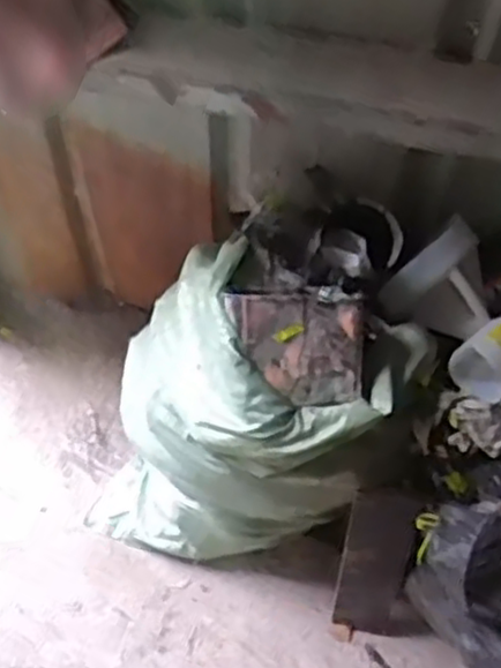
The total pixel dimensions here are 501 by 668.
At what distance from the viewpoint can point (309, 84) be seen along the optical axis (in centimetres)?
98.2

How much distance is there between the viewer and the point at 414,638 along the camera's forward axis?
1.397 meters

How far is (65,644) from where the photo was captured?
4.521ft

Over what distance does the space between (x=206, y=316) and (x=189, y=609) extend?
24.90 inches

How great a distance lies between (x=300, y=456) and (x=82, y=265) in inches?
29.09

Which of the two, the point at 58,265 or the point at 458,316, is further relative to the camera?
the point at 58,265

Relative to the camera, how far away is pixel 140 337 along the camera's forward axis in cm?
126.6

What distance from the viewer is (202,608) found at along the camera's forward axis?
1424 millimetres

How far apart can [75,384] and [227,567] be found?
48.5cm

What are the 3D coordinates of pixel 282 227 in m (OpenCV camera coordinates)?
(0.042, -0.143, 1.173)

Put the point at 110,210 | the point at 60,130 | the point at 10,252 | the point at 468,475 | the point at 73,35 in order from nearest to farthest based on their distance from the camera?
the point at 73,35, the point at 468,475, the point at 60,130, the point at 110,210, the point at 10,252

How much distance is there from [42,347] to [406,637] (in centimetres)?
90.1

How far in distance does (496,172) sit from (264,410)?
393 millimetres

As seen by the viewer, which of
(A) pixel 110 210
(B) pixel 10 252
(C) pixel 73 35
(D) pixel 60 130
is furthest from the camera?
(B) pixel 10 252

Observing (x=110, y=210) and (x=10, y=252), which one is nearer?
(x=110, y=210)

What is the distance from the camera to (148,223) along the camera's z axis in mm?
1413

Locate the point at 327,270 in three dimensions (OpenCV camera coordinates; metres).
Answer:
(0.100, -0.081, 1.117)

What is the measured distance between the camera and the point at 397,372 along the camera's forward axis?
1085 mm

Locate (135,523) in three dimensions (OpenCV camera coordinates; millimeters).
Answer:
(-213, 351, 1484)

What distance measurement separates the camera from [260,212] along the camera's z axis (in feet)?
3.783

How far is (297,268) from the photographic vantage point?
1.198 metres

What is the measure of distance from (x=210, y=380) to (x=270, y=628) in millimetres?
557

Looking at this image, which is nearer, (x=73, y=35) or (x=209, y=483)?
(x=73, y=35)
